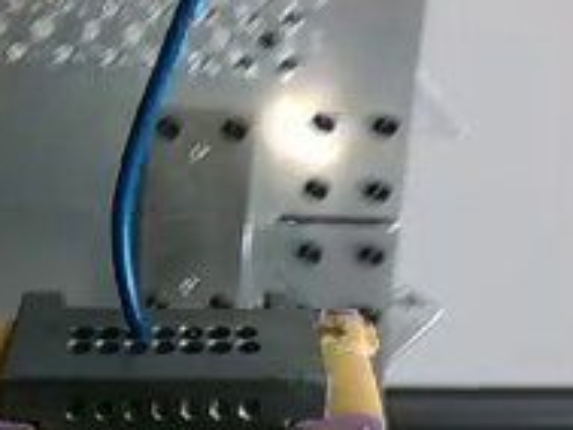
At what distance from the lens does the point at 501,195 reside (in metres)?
0.480

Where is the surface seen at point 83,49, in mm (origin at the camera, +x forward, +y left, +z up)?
(389, 88, 72)

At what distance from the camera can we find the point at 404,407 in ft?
1.617

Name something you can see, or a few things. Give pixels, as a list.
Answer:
- blue cable (153, 113)
- black connector block (162, 361)

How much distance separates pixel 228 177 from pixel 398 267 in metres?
0.115

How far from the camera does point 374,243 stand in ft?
1.443

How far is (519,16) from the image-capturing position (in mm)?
452

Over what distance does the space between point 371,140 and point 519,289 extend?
127 millimetres

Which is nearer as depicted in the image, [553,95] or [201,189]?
[201,189]

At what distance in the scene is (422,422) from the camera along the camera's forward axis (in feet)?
1.622

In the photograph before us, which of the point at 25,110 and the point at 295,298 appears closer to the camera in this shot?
the point at 25,110

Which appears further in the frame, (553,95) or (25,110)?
(553,95)

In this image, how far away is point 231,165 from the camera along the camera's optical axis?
0.409m

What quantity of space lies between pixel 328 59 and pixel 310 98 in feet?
0.063

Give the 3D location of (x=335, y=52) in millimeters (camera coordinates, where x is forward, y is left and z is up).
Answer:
(420, -22, 73)

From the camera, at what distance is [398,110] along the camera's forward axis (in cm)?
43.2

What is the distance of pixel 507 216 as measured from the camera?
0.484 m

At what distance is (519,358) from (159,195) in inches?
8.84
